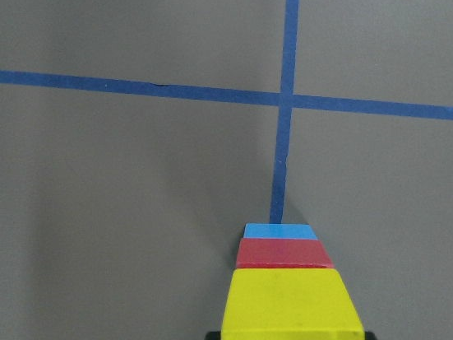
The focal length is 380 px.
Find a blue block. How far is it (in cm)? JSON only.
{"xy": [255, 230], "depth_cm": 27.1}
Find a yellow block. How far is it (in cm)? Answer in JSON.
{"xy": [273, 303], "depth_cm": 16.7}
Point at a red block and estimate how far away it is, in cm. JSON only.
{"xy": [258, 253], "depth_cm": 21.9}
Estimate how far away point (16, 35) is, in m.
0.29
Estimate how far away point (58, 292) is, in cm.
29.2
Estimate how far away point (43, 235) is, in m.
0.29
